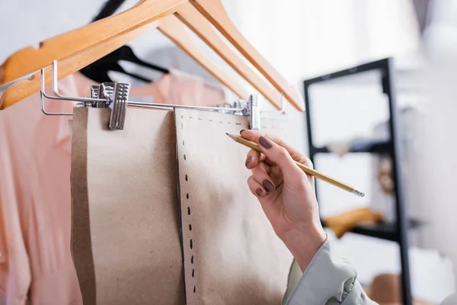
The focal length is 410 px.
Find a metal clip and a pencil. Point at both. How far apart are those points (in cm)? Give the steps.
Metal clip: at (119, 105), depth ≈ 42.8 cm
Pencil: at (302, 167), depth ≈ 51.3 cm
Difference in the image plane ≈ 21.7 cm
Depth difference = 51.3 − 42.8 = 8.5 cm
Straight-line distance = √(difference in the image plane² + depth difference²) = √(21.7² + 8.5²) = 23.3 cm
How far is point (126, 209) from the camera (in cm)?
44.5
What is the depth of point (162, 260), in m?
0.458
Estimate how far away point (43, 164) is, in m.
0.589
